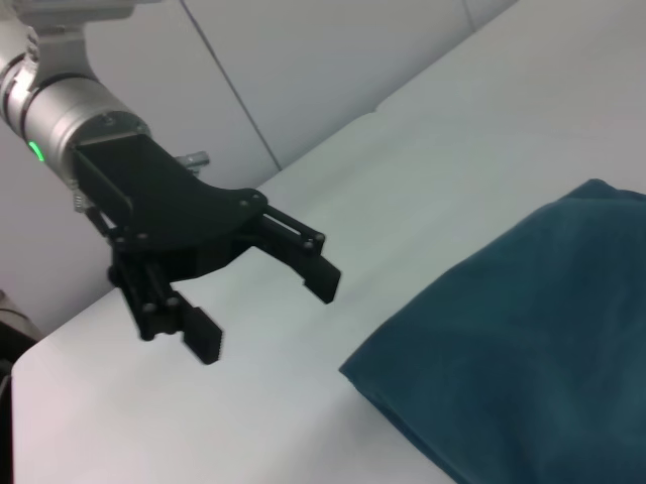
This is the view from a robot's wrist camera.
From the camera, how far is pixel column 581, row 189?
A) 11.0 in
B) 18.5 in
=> B
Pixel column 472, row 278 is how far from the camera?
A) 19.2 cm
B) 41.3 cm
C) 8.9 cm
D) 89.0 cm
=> B
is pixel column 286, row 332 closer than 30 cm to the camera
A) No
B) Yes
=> A
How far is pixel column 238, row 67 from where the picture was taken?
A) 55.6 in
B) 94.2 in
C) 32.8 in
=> C
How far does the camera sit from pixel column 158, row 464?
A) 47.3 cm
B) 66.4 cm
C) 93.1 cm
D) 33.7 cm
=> A
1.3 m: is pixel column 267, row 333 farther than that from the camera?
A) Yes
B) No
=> B
